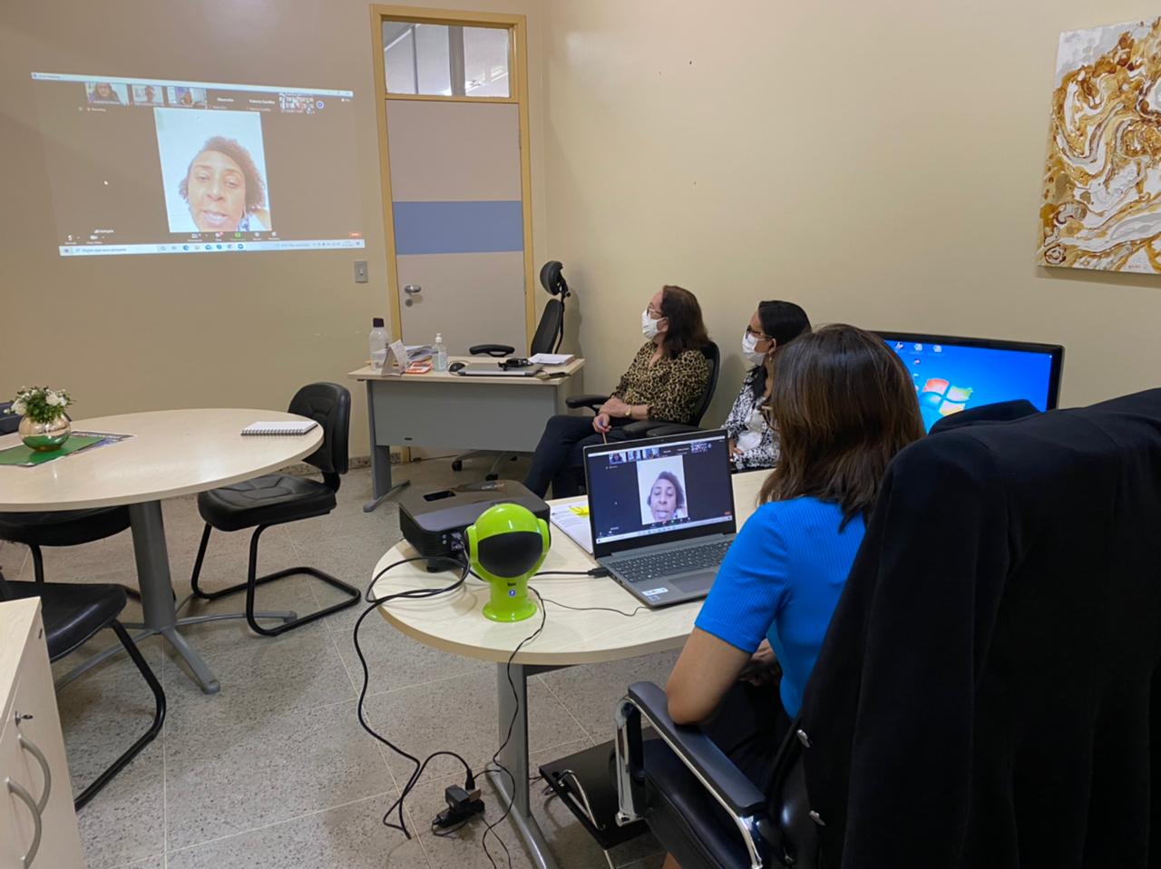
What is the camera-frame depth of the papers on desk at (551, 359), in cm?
422.7
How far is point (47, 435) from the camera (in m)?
2.486
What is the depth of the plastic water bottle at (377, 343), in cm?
419.1
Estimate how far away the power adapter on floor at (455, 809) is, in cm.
192.1
